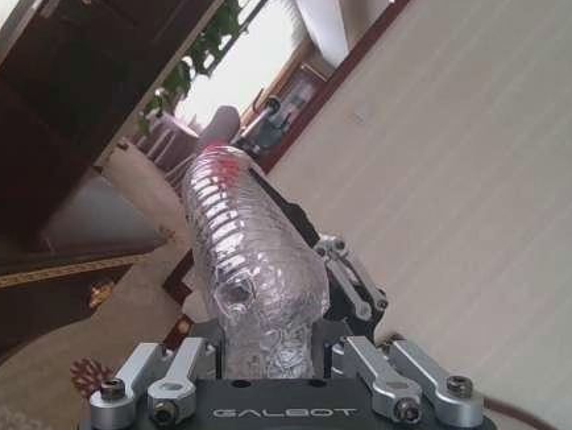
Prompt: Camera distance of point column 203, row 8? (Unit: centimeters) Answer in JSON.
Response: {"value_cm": 257}

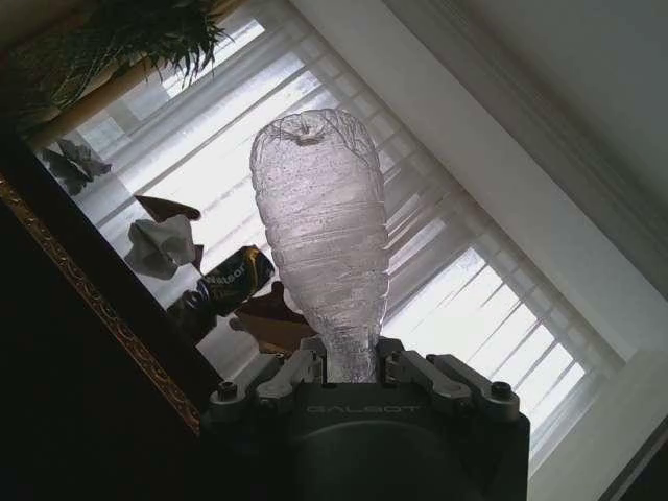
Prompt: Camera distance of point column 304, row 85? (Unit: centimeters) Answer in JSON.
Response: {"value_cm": 281}

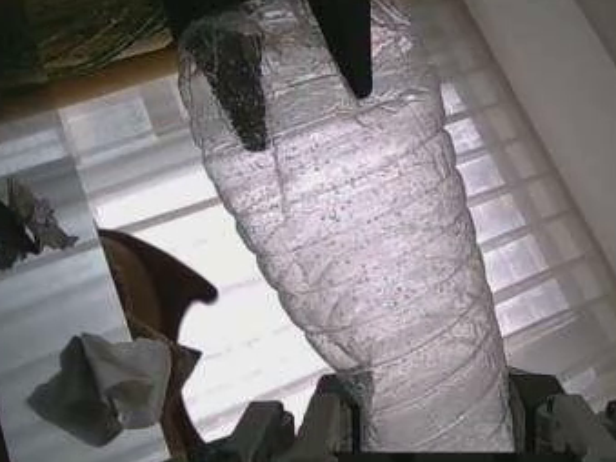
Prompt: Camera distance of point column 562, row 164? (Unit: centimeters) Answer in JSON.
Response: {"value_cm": 263}

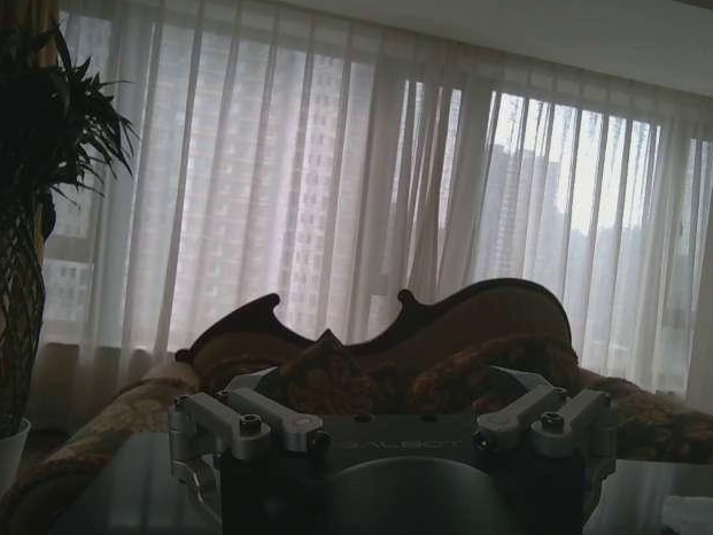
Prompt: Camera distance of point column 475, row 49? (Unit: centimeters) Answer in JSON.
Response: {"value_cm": 254}

